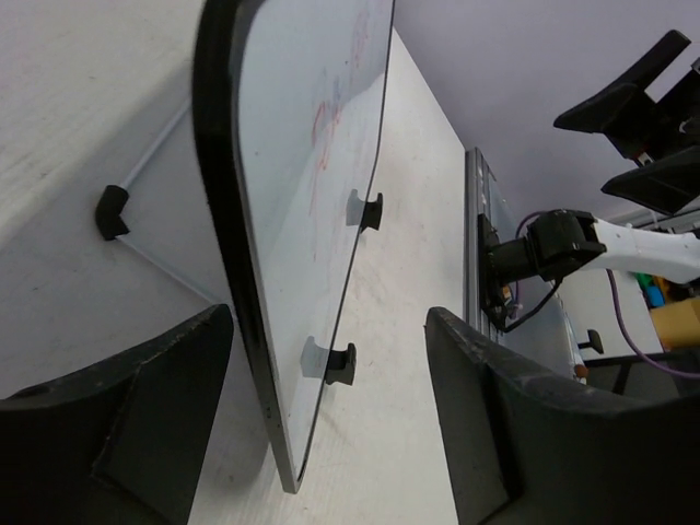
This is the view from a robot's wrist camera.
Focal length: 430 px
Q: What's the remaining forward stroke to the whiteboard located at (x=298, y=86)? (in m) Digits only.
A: 0.007
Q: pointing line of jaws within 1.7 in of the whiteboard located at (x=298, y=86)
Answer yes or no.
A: No
